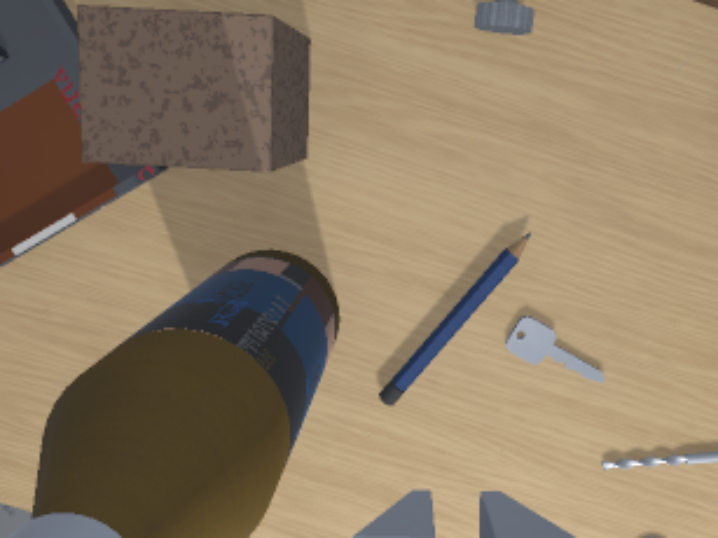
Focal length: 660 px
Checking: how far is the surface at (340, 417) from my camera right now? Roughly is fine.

33 centimetres.

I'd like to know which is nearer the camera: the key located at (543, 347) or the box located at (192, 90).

The box, I think.

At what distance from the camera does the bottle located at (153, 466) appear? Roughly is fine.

Somewhere near 16 centimetres.

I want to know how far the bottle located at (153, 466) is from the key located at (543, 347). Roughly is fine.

About 20 centimetres apart.

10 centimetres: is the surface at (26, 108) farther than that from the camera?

Yes

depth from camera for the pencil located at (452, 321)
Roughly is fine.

The depth is 30 centimetres.

